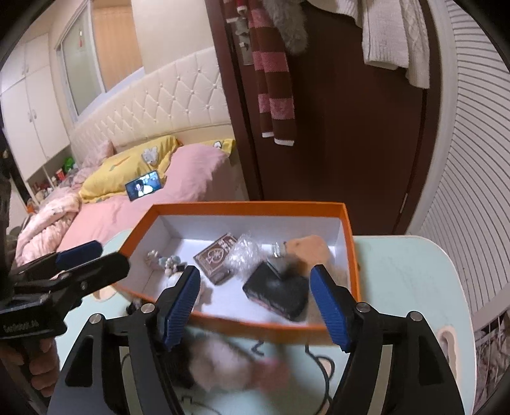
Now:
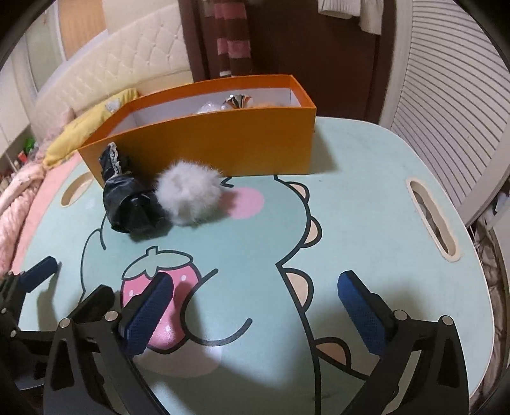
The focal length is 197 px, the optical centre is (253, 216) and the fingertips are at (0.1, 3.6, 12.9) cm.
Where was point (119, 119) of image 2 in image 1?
[147, 225]
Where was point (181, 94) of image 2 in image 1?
[216, 211]
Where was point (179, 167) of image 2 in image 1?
[211, 345]
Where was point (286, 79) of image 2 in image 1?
[336, 208]
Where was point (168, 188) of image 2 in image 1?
[200, 365]
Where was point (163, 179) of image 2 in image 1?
[195, 353]
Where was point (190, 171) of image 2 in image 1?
[221, 352]
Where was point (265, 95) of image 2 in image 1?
[312, 226]
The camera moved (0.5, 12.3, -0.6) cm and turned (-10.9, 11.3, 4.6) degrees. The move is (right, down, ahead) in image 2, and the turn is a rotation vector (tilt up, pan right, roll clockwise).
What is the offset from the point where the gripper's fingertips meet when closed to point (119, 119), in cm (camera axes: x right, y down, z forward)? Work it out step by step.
Same point in image 1: (147, 225)
Lens distortion: too large to triangulate
Estimated depth ≈ 20.2 cm
Right of the camera ≈ -18.9 cm
Down from the camera ≈ -13.6 cm
Offset = (right, down, depth) − fingertips = (-18.9, -13.6, 20.2) − (0.1, 3.6, 12.9) = (-19.0, -17.2, 7.3) cm
Between the fingers? no
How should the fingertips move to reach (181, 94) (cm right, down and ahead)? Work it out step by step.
Same point in image 1: (216, 211)
Lens distortion: too large to triangulate
Estimated depth ≈ 21.8 cm
Right of the camera ≈ -9.9 cm
Down from the camera ≈ -16.6 cm
Offset = (right, down, depth) − fingertips = (-9.9, -16.6, 21.8) − (0.1, 3.6, 12.9) = (-10.0, -20.2, 8.9) cm
Between the fingers? no
